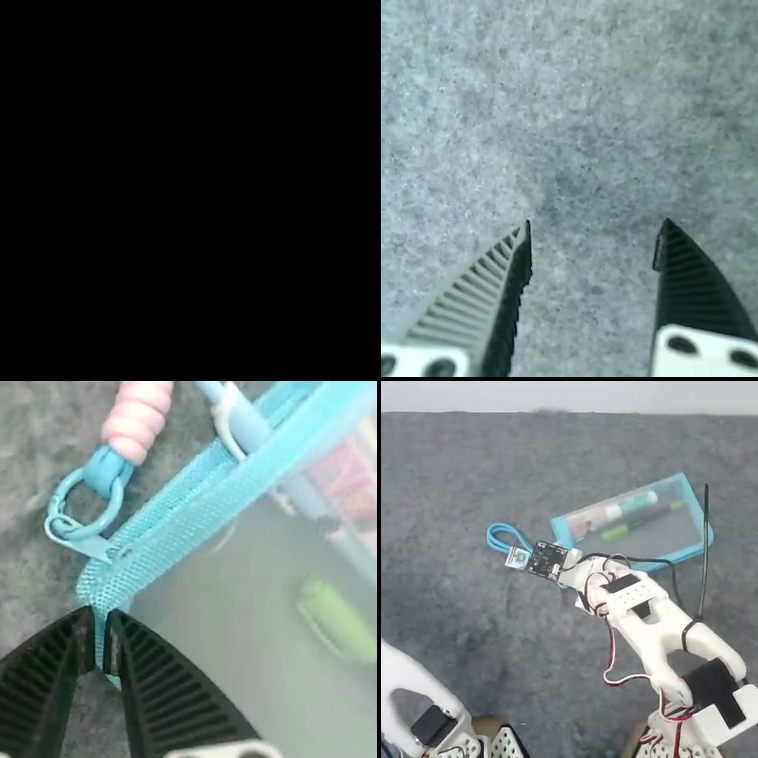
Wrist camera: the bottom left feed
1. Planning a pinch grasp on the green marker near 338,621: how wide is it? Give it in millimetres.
17
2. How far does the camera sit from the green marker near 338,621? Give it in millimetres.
156
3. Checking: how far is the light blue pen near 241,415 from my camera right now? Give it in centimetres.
12.2
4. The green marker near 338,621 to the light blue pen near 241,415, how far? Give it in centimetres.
8.6
